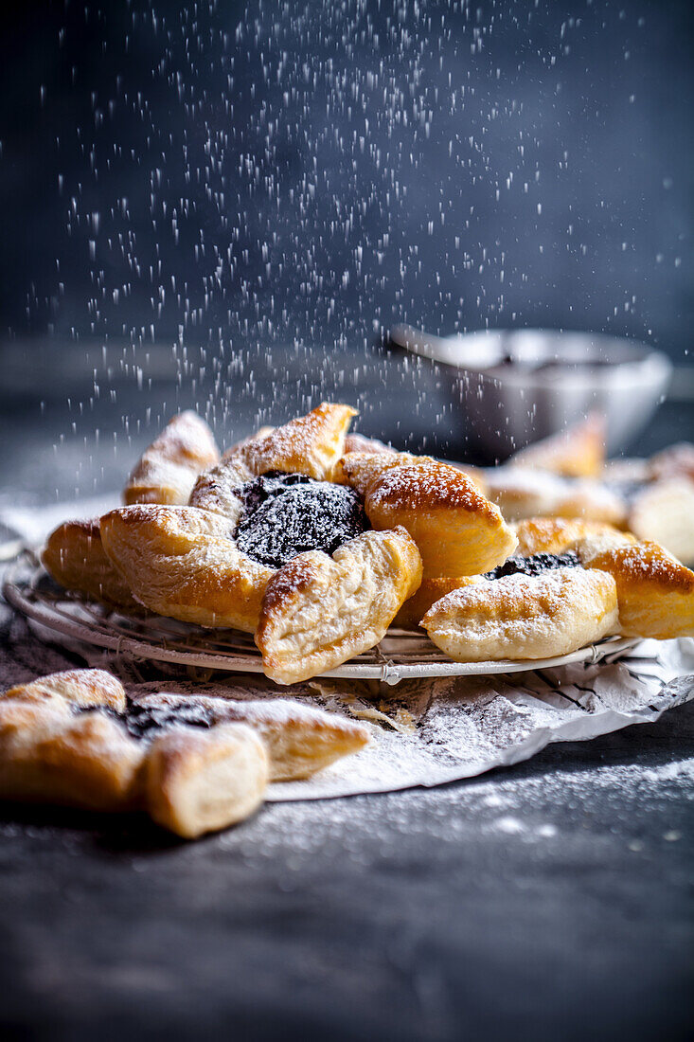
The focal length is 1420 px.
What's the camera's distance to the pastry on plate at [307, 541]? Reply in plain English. In this image, the depth of the pastry on plate at [307, 541] is roughly 36.0 cm.
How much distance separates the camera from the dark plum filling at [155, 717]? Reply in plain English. Judging by eye, the dark plum filling at [155, 717] is 30.6 cm from the camera.
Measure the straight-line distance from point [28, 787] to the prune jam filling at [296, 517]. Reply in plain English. The actual distance between point [28, 787] and the prune jam filling at [296, 517] is close to 10.4 cm.
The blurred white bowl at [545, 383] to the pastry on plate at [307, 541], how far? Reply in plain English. The straight-line distance between the blurred white bowl at [545, 383] and the pastry on plate at [307, 541] is 24.2 cm.
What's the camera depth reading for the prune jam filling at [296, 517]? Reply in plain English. Measured from the camera, the prune jam filling at [296, 517] is 36.4 cm away.
